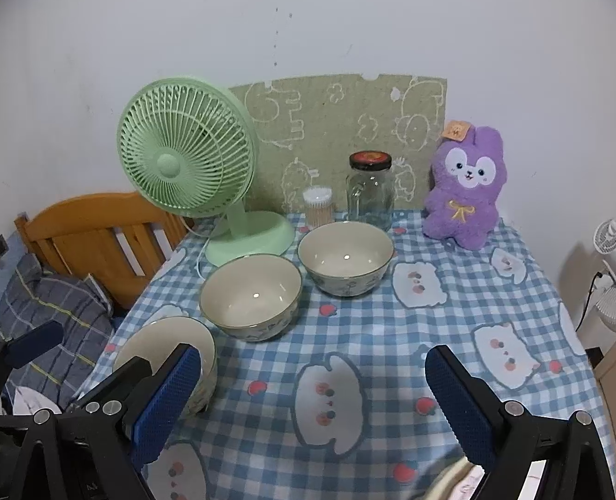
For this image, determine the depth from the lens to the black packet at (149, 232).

I'd need a view that shows the black packet, and this one doesn't.

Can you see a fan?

yes

